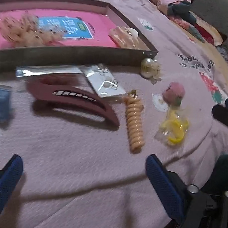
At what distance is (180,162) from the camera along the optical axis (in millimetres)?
193

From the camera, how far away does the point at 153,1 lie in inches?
34.55

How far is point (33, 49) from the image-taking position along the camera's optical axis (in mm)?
149

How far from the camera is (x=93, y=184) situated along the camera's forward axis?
0.431ft

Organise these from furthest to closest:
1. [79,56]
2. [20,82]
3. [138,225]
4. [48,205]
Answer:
1. [79,56]
2. [20,82]
3. [138,225]
4. [48,205]

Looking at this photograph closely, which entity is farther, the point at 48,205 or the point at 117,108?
the point at 117,108

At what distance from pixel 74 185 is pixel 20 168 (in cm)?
5.1

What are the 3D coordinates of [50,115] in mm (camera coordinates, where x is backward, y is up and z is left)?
(-150, -1, 66)

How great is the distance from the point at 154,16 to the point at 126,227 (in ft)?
2.26

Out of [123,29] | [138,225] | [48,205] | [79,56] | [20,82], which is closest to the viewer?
[48,205]

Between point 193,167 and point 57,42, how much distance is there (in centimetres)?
29.1

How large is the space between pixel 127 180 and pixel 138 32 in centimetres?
29.2

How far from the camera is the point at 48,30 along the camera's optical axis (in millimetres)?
194

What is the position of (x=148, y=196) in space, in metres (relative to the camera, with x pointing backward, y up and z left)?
(-0.155, -0.093, -0.044)

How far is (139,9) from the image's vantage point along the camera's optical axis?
48.3 cm

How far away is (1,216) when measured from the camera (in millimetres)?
80

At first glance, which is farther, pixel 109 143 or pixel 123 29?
pixel 123 29

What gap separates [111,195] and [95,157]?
0.04m

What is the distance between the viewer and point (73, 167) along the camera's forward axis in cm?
13.2

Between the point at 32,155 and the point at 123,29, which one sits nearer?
the point at 32,155

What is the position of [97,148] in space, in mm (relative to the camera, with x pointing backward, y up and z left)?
(-154, -35, 17)

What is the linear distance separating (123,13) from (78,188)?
47.0 cm

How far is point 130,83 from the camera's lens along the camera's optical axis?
9.40 inches
